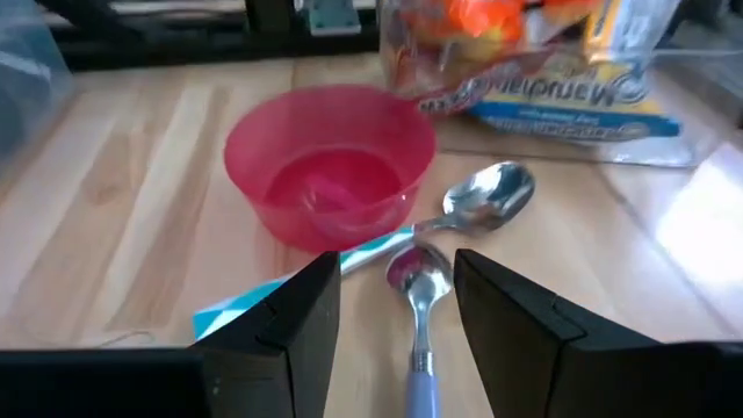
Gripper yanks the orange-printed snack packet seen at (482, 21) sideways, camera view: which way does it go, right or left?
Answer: Left
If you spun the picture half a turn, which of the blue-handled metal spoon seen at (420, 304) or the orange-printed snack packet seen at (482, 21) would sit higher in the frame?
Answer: The blue-handled metal spoon
